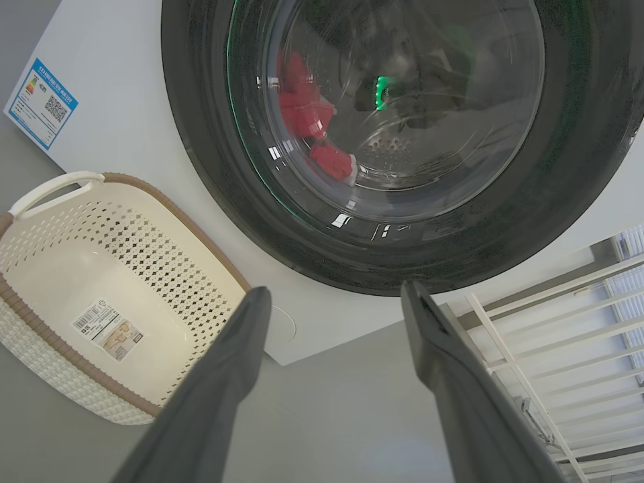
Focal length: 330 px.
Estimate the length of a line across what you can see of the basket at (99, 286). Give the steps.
True span ≈ 22.7 cm
Endpoints: (34, 371), (167, 199)
Span in the image = √((167 − 34)² + (371 − 199)²) = 217 px
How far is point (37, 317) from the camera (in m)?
0.256
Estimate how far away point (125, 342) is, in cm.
41.5
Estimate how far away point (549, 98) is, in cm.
30.3
